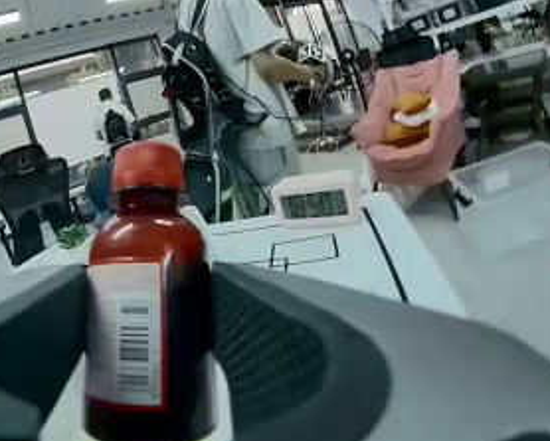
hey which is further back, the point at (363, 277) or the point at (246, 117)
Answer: That would be the point at (246, 117).
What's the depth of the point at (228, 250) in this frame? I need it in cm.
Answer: The point at (228, 250) sits about 52 cm away.
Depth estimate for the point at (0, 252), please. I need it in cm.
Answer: Close to 283 cm.
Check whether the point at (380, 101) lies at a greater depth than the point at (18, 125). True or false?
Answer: False.
